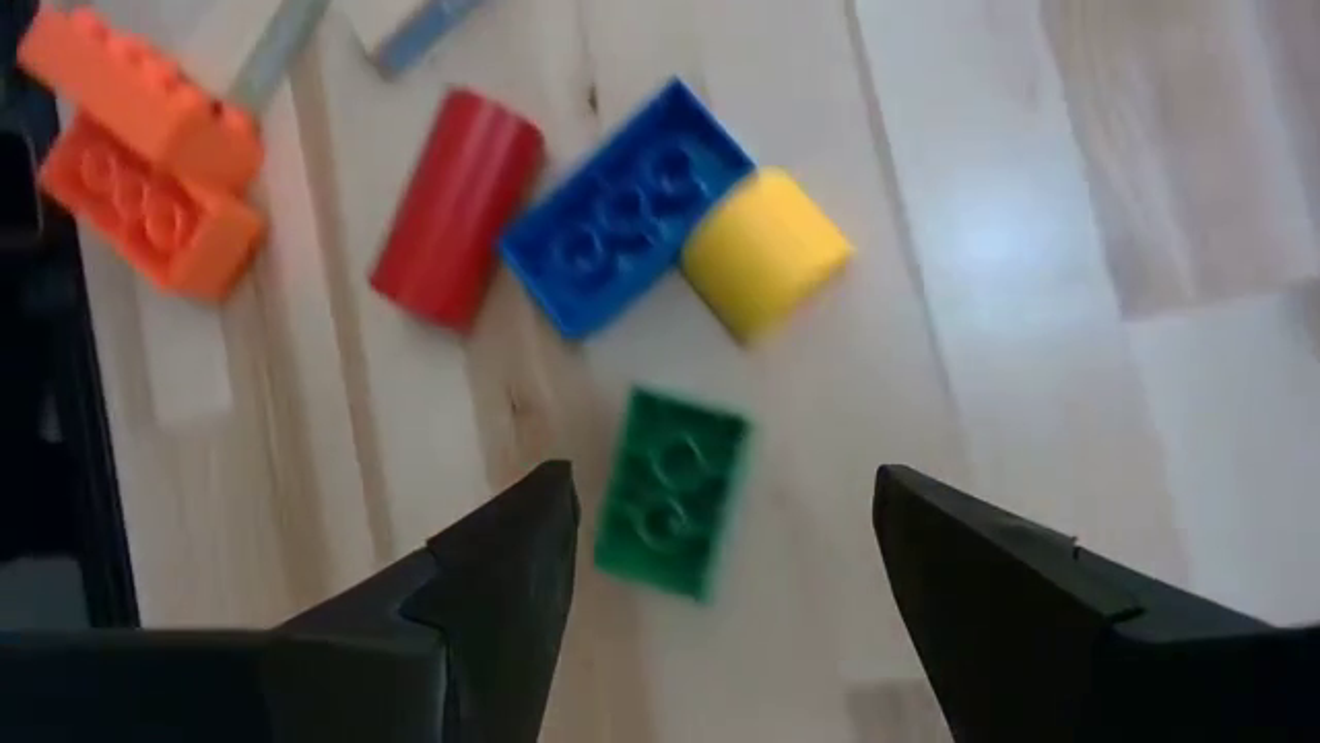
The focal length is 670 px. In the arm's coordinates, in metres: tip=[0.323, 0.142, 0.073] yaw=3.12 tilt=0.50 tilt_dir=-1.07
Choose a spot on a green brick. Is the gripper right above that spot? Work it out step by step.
Green brick: pixel (671, 492)
Where the gripper would land: (781, 462)
Error right in the picture ≈ -0.025 m
Error up in the picture ≈ -0.007 m
Picture right, in the arm's axes = (cos(yaw), sin(yaw)) = (cos(3.12), sin(3.12)) = (-1.000, 0.022)
Picture up, in the arm's axes = (-sin(yaw), cos(yaw)) = (-0.022, -1.000)
Move = error right × picture right + error up × picture up = -0.025 × (-1.000, 0.022) + (-0.007) × (-0.022, -1.000) = (0.025, 0.006) m
Target = tip + move = (0.323, 0.142) + (0.025, 0.006) = (0.348, 0.148) m
Length of the move = √(0.025² + 0.006²) = 0.026 m
Lined up (within 0.02 m)? 0.026 ≥ 0.02, so no
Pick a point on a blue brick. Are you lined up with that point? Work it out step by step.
Blue brick: pixel (628, 207)
Where the gripper would land: (781, 462)
Error right in the picture ≈ -0.035 m
Error up in the picture ≈ 0.065 m
Picture right, in the arm's axes = (cos(yaw), sin(yaw)) = (cos(3.12), sin(3.12)) = (-1.000, 0.022)
Picture up, in the arm's axes = (-sin(yaw), cos(yaw)) = (-0.022, -1.000)
Move = error right × picture right + error up × picture up = -0.035 × (-1.000, 0.022) + 0.065 × (-0.022, -1.000) = (0.034, -0.066) m
Target = tip + move = (0.323, 0.142) + (0.034, -0.066) = (0.357, 0.076) m
Length of the move = √(0.034² + (-0.066)²) = 0.074 m
Lined up (within 0.02 m)? 0.074 ≥ 0.02, so no
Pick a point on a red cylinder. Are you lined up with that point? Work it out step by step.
Red cylinder: pixel (456, 203)
Where the gripper would land: (781, 462)
Error right in the picture ≈ -0.079 m
Error up in the picture ≈ 0.068 m
Picture right, in the arm's axes = (cos(yaw), sin(yaw)) = (cos(3.12), sin(3.12)) = (-1.000, 0.022)
Picture up, in the arm's axes = (-sin(yaw), cos(yaw)) = (-0.022, -1.000)
Move = error right × picture right + error up × picture up = -0.079 × (-1.000, 0.022) + 0.068 × (-0.022, -1.000) = (0.078, -0.070) m
Target = tip + move = (0.323, 0.142) + (0.078, -0.070) = (0.401, 0.072) m
Length of the move = √(0.078² + (-0.070)²) = 0.105 m
Lined up (within 0.02 m)? 0.105 ≥ 0.02, so no
